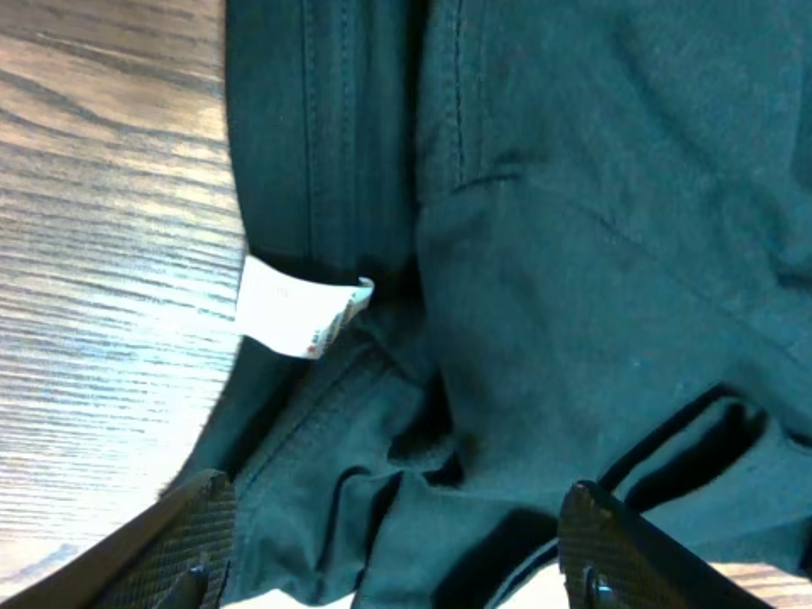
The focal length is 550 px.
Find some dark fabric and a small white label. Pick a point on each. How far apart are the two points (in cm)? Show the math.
Dark fabric: at (619, 180), depth ≈ 14.2 cm
Small white label: at (295, 312), depth ≈ 14.8 cm
Gap in the image plane ≈ 9.2 cm
Depth gap = 14.8 − 14.2 = 0.6 cm
Total distance = √(gap in the image plane² + depth gap²) = √(9.2² + 0.6²) = 9.2 cm
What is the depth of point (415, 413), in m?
0.164
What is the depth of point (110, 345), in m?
0.151
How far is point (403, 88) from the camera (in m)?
0.126
